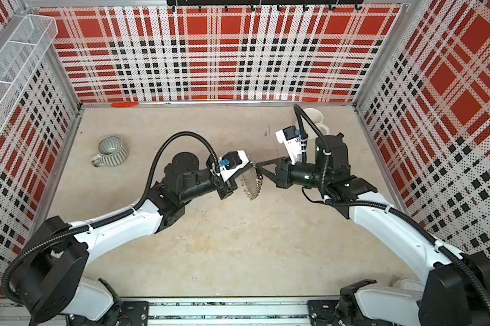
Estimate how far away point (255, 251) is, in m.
0.864
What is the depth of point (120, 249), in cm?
86.1
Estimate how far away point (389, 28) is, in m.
1.019
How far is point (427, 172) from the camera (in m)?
0.898
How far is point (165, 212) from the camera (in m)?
0.606
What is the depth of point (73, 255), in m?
0.432
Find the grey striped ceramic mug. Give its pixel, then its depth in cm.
(112, 150), 109.0 cm
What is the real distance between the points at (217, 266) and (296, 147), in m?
0.403
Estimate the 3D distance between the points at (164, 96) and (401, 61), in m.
0.898
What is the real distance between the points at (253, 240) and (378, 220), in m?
0.420
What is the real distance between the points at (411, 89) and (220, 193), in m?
0.736
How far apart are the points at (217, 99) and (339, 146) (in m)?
0.737
